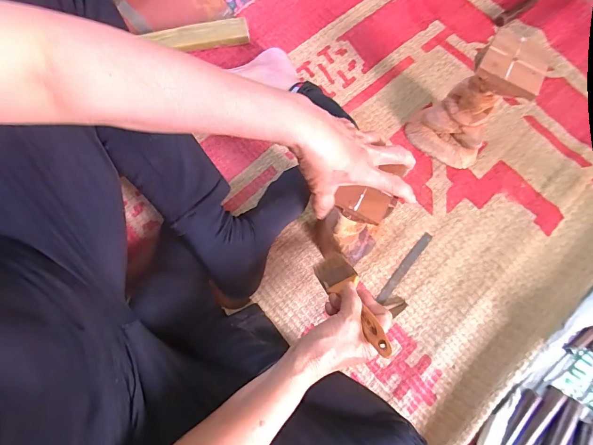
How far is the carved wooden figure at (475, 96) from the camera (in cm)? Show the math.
Edges: (541, 40), (428, 155)
True size ~ 23.5 cm
Size in pixels = sqrt((541 - 428)**2 + (155 - 40)**2) = 161 px
Focal length ~ 360 px
Depth = focal length * true size / size in pixels = 360 * 23.5 / 161 = 52.5 cm
